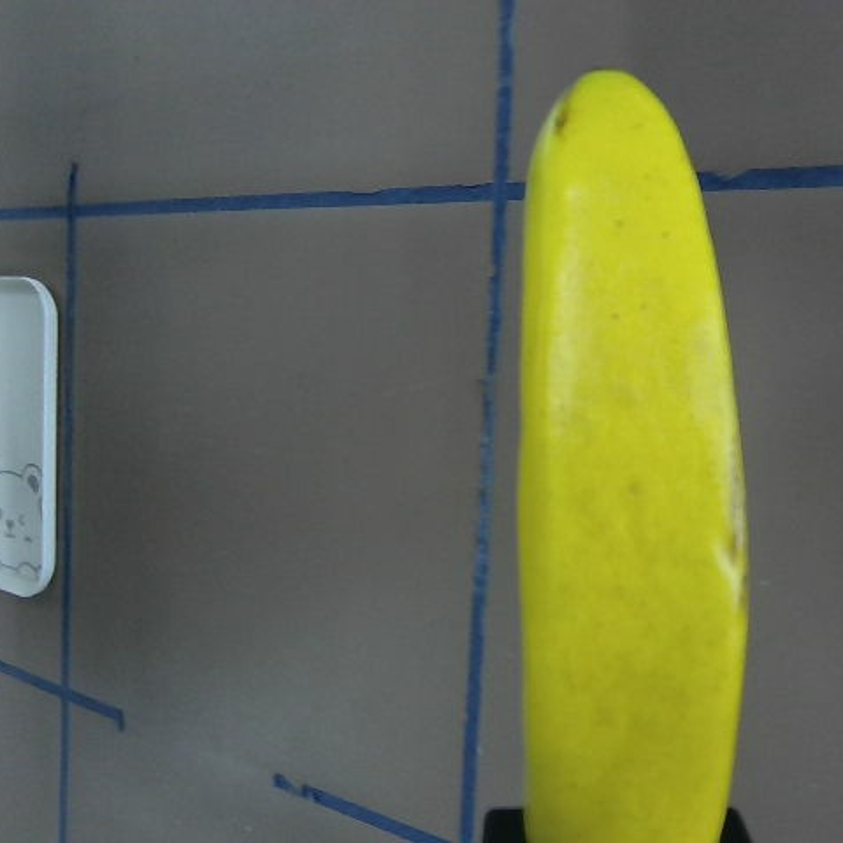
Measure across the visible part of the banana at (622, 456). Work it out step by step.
Actual span: about 3.0 cm
Edges: (520, 459), (740, 454)
Span in pixels = sqrt((740 - 520)^2 + (459 - 454)^2) = 220 px
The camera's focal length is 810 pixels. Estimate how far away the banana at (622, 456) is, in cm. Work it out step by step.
Depth = focal length * actual span / span in pixels = 810 * 3.0 / 220 = 11.0 cm
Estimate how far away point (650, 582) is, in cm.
10.6
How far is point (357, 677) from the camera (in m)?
0.529
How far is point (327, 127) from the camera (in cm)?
52.2
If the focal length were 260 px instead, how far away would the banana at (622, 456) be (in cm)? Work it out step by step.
Depth = focal length * actual span / span in pixels = 260 * 3.0 / 220 = 3.5 cm
